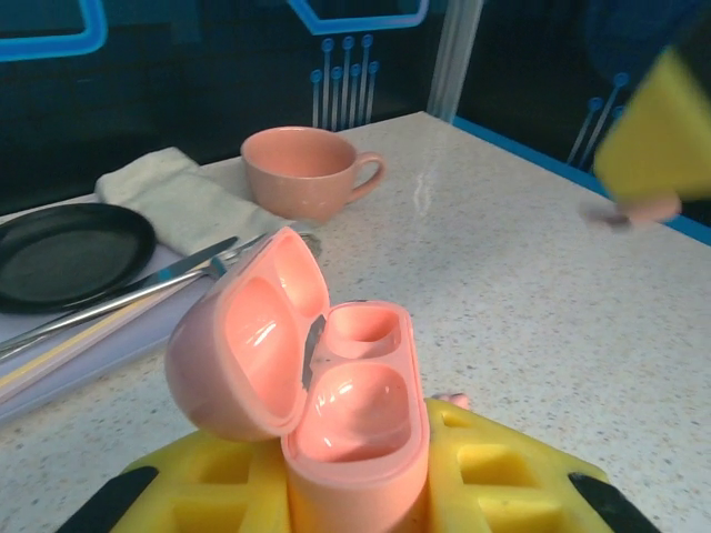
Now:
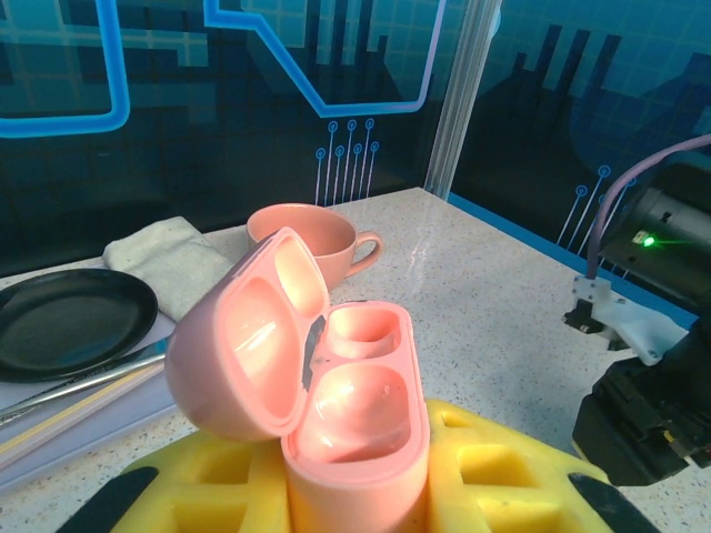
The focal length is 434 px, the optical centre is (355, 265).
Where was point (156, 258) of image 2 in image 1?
[151, 190]
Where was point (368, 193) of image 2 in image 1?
[368, 119]
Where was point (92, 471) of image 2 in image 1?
[105, 393]
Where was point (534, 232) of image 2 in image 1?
[544, 153]
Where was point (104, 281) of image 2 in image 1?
[100, 215]
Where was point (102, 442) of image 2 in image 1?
[112, 367]
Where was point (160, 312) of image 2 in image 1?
[159, 243]
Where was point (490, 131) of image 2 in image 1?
[497, 44]
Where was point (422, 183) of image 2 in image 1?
[425, 107]
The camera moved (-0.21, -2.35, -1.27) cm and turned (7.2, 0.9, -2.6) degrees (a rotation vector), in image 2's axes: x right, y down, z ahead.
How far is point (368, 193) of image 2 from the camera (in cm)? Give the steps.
Same point in image 1: (368, 119)
Lens distortion: small
Without the rotation = (368, 119) rotated by (-7.2, -0.9, 2.6) degrees = (366, 178)
Shift in y = 178 - 193 = -15 px
Pixels from centre = 178 - 265 = -87 px
Depth = (focal length · move down - pixels from centre · move ahead) / shift = (434 · (-2.35) - (-87) · (-1.27)) / (-15) = (-1019.9 - 110.49) / (-15) = -1130.39 / (-15) = 75.4 cm
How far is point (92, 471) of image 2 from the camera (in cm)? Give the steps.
Same point in image 1: (105, 393)
Lens distortion: small
Without the rotation = (105, 393) rotated by (-7.2, -0.9, 2.6) degrees = (77, 444)
Shift in y = 444 - 471 = -27 px
Pixels from centre = 444 - 265 = 179 px
Depth = (focal length · move down - pixels from centre · move ahead) / shift = (434 · (-2.35) - 179 · (-1.27)) / (-27) = (-1019.9 - (-227.33)) / (-27) = -792.57 / (-27) = 29.4 cm
